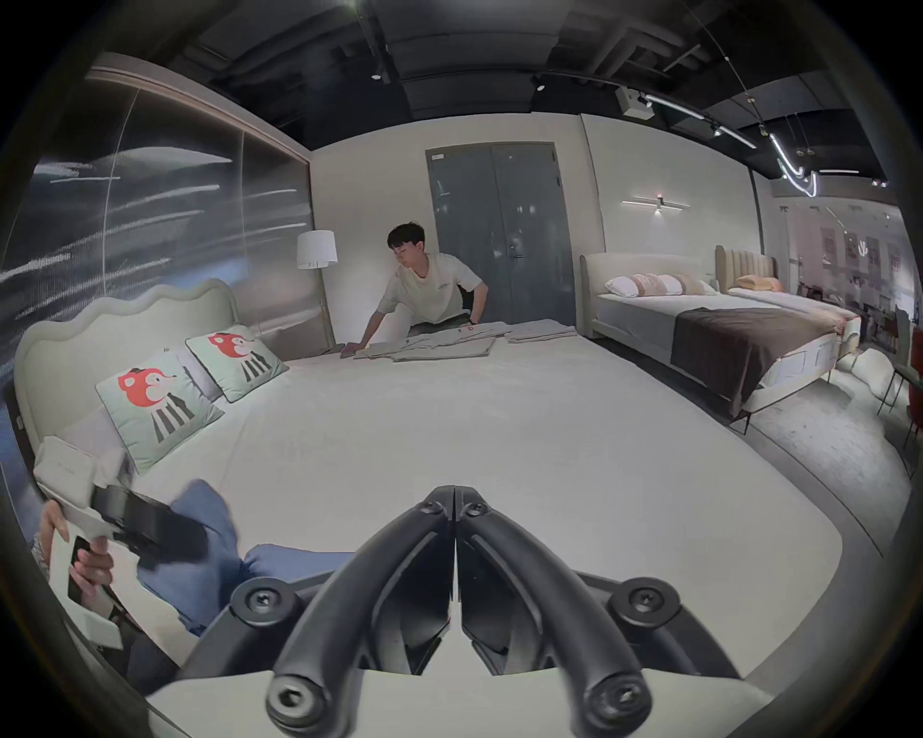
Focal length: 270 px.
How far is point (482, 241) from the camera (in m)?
2.71
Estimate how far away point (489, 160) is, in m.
2.40
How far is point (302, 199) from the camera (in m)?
2.30
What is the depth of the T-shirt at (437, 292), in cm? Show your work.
True size ~ 47.5 cm
Opposite edges: (393, 274), (462, 303)
Size in the image = sqrt((462 - 393)**2 + (303 - 274)**2) = 75 px
Distance from the camera = focal length * true size / size in the image = 270 * 47.5 / 75 = 171.0 cm
